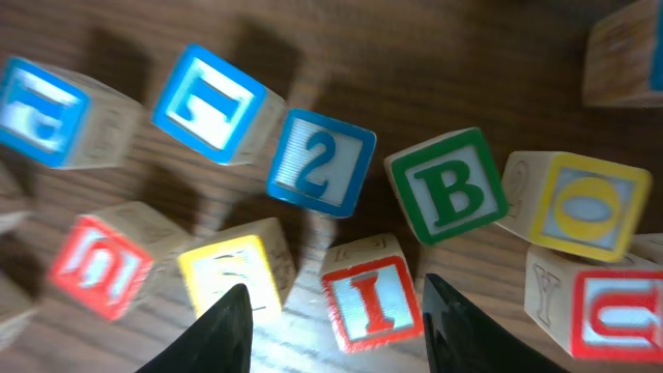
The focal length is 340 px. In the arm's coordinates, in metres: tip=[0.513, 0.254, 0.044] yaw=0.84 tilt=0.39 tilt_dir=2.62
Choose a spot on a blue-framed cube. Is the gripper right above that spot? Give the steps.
Blue-framed cube: at (325, 148)
Spot straight below the gripper: (332, 285)
Gap right in the image ~ -0.003 m
Gap up in the image ~ 0.045 m
Image right, in the arm's axes = (cos(yaw), sin(yaw)) = (cos(0.84), sin(0.84)) = (0.667, 0.745)
Image up, in the arm's axes = (-sin(yaw), cos(yaw)) = (-0.745, 0.667)
Move = gap right * image right + gap up * image up = -0.003 * (0.667, 0.745) + 0.045 * (-0.745, 0.667) = (-0.036, 0.028) m
Goal = tip + move = (0.513, 0.254) + (-0.036, 0.028) = (0.477, 0.282) m
Length of the move = sqrt((-0.036)**2 + 0.028**2) = 0.046 m
Lined up (within 0.02 m)? 0.046 >= 0.02, so no
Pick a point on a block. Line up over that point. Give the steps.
Block: at (365, 274)
Spot straight below the gripper: (332, 285)
Gap right in the image ~ 0.011 m
Gap up in the image ~ 0.004 m
Image right, in the arm's axes = (cos(yaw), sin(yaw)) = (cos(0.84), sin(0.84)) = (0.667, 0.745)
Image up, in the arm's axes = (-sin(yaw), cos(yaw)) = (-0.745, 0.667)
Move = gap right * image right + gap up * image up = 0.011 * (0.667, 0.745) + 0.004 * (-0.745, 0.667) = (0.004, 0.011) m
Goal = tip + move = (0.513, 0.254) + (0.004, 0.011) = (0.517, 0.265) m
Length of the move = sqrt(0.004**2 + 0.011**2) = 0.012 m
Lined up to begin with (within 0.02 m)? 0.012 < 0.02, so yes
